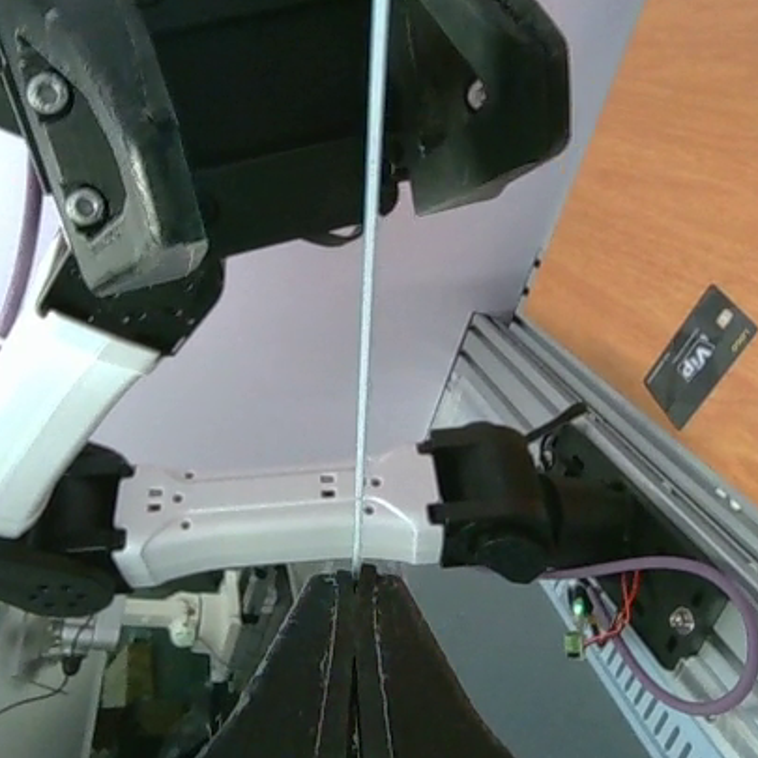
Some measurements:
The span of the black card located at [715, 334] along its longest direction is 8.2 cm.
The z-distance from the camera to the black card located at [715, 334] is 46.7 cm.
